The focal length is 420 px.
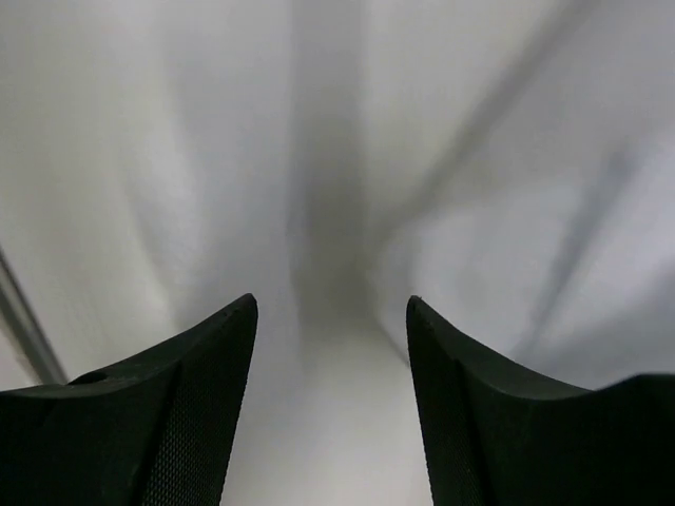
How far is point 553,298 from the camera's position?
196 millimetres

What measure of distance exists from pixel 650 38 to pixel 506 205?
0.071 meters

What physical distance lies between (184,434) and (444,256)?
0.126 metres

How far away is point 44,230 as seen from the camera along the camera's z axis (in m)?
0.159

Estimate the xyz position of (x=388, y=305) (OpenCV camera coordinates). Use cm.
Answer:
(1.9, 2.5, 19.0)

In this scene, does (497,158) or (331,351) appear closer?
(497,158)

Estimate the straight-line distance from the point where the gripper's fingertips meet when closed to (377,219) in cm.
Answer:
4.0

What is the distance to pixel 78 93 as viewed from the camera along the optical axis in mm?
134

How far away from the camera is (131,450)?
6.3cm

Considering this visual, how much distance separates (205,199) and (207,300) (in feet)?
0.162

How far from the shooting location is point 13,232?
15.9cm

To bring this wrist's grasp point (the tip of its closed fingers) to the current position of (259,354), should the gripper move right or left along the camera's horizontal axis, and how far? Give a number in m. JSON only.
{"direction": "left", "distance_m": 0.037}

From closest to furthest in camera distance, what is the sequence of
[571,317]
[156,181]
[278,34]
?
[278,34] < [156,181] < [571,317]

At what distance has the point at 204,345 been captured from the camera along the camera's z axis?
95 mm

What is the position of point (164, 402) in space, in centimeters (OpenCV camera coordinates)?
(-3.3, 2.7, 7.3)

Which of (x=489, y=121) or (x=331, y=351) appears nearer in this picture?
(x=489, y=121)

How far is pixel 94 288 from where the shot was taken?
175 mm

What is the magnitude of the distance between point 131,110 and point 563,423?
150 mm

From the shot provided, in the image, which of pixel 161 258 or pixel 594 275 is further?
pixel 594 275

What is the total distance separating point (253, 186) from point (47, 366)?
0.140 m

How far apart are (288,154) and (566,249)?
127 mm

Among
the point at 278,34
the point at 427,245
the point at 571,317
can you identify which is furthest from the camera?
the point at 571,317

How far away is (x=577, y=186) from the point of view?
0.540 ft

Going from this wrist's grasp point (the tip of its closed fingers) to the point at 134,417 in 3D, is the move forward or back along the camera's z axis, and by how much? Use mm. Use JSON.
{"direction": "back", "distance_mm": 86}

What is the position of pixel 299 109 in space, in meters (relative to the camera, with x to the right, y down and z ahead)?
(-0.016, -0.048, 0.142)

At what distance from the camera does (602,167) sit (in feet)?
0.528

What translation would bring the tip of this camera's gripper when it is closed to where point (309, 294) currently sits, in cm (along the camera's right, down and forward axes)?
(-1.1, 0.1, 3.6)
